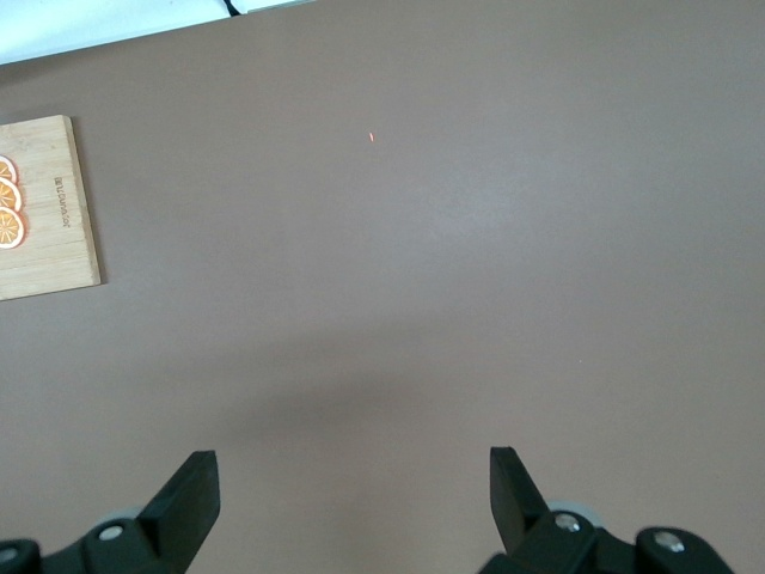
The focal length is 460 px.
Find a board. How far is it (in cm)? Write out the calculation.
Location: (46, 233)
Opposite edges: (22, 122), (51, 292)
Span in the image = sqrt((51 - 22)^2 + (292 - 122)^2) = 172 px
Actual span: about 23.7 cm
Depth = focal length * actual span / span in the image = 460 * 23.7 / 172 = 63.4 cm
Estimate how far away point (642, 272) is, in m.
0.612
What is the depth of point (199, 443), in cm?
66.9
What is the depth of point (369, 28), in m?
0.612
